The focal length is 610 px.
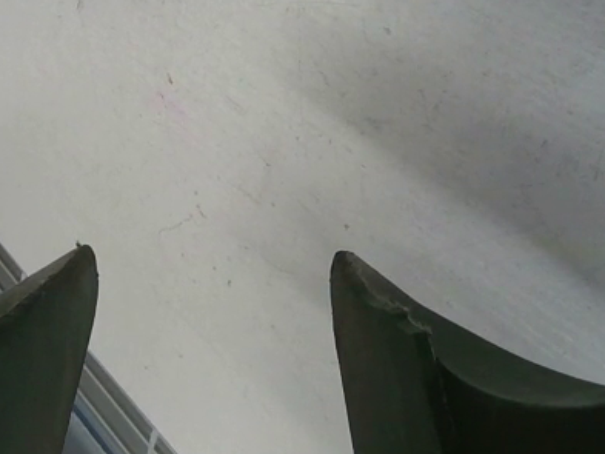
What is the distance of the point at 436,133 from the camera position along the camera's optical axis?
18.1cm

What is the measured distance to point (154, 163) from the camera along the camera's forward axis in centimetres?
26.8

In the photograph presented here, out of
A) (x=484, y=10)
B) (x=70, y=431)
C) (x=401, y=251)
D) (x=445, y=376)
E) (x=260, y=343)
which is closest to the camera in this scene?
(x=445, y=376)

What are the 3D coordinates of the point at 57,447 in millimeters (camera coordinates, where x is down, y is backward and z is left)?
(44, -117, 49)

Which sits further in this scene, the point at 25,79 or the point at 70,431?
the point at 70,431

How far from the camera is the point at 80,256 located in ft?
0.441

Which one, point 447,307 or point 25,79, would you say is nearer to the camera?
point 447,307

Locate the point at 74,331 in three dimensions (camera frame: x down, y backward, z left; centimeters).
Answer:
(2.3, -12.7, 4.9)

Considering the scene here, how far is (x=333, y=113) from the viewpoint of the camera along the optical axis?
20.0 centimetres

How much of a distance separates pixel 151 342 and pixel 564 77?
24.1cm

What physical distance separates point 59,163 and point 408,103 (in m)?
0.217

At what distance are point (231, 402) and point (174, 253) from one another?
7.7cm

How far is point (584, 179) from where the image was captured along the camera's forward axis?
160mm

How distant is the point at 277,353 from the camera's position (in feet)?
0.844

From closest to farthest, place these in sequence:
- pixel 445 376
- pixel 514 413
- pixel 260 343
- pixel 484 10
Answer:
pixel 514 413
pixel 445 376
pixel 484 10
pixel 260 343

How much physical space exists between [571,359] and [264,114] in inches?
4.92

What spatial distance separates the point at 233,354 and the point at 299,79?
13.5cm

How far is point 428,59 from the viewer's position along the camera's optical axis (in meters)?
0.174

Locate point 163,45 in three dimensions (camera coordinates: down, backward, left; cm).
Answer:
(-7.4, -23.9, 5.7)

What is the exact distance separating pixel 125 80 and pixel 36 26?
0.076m

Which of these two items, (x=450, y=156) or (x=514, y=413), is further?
(x=450, y=156)

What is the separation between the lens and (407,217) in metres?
0.196

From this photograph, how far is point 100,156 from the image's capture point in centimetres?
29.3
